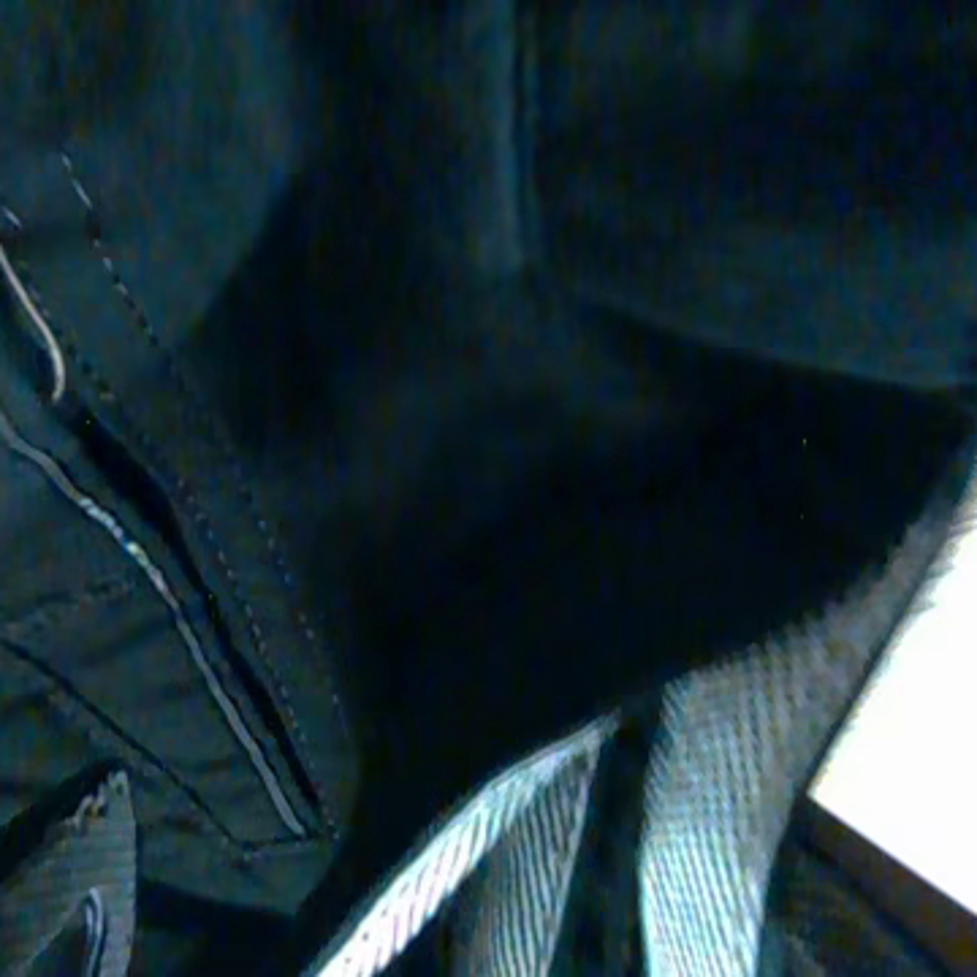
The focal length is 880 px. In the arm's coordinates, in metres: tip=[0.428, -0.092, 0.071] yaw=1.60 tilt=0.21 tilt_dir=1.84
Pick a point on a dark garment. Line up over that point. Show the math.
Dark garment: at (199, 565)
Where the gripper would land: (334, 475)
Gap right in the image ≈ -0.029 m
Gap up in the image ≈ -0.019 m
Image right, in the arm's axes = (cos(yaw), sin(yaw)) = (cos(1.60), sin(1.60)) = (-0.029, 1.000)
Image up, in the arm's axes = (-sin(yaw), cos(yaw)) = (-1.000, -0.029)
Move = gap right × image right + gap up × image up = -0.029 × (-0.029, 1.000) + (-0.019) × (-1.000, -0.029) = (0.020, -0.028) m
Target = tip + move = (0.428, -0.092) + (0.020, -0.028) = (0.448, -0.120) m
Length of the move = √(0.020² + (-0.028)²) = 0.034 m
Lined up before moving (within 0.02 m)? 0.034 ≥ 0.02, so no
